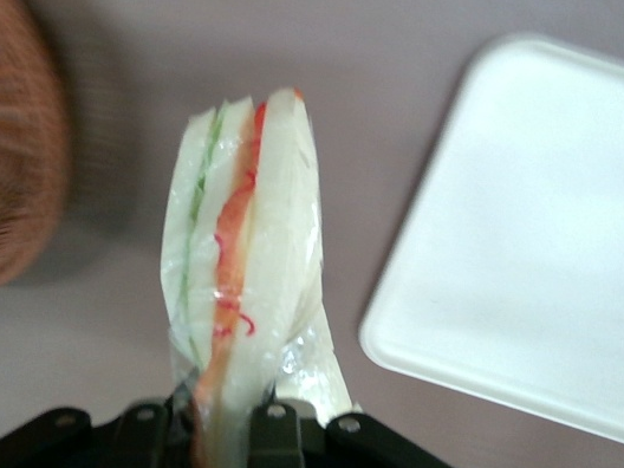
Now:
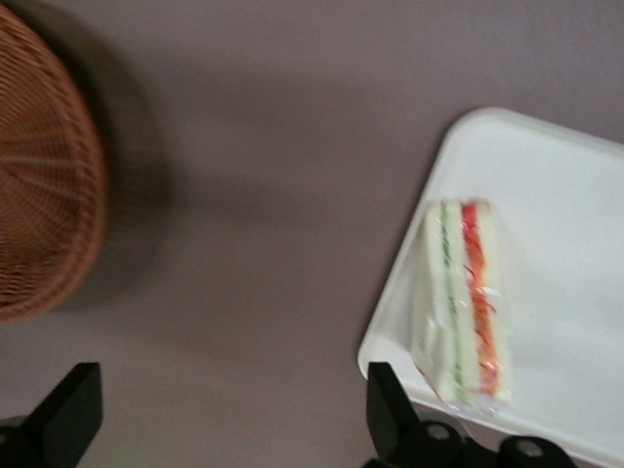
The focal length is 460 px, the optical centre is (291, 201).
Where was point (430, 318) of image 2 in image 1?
hidden
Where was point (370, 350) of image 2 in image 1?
[375, 326]
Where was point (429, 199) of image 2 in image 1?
[447, 149]
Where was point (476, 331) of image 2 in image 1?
hidden
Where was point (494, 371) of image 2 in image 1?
hidden
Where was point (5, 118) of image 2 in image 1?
out of view
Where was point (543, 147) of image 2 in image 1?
[581, 85]
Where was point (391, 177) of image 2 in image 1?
[403, 124]
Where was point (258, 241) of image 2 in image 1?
hidden
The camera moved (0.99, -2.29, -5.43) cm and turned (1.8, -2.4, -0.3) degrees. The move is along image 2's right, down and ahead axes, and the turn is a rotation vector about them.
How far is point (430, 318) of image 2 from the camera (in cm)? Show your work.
Same point in image 1: hidden, so can't triangulate
Depth by eye ≈ 38.0 cm
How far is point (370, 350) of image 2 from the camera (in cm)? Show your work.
Same point in image 1: (375, 326)
Lens distortion: small
Corrected for the turn = (375, 326) rotated by (-1.8, 2.4, 0.3) degrees = (395, 343)
Parallax in x = 395 − 370 = 25 px
Pixels from centre = 395 − 291 = 104 px
Depth = (focal length × move right − pixels from centre × move ahead) ÷ parallax = (460 × 0.99 − 104 × (-5.43)) ÷ 25 = (455.4 − (-564.72)) ÷ 25 = 1020.12 ÷ 25 = 40.8 cm
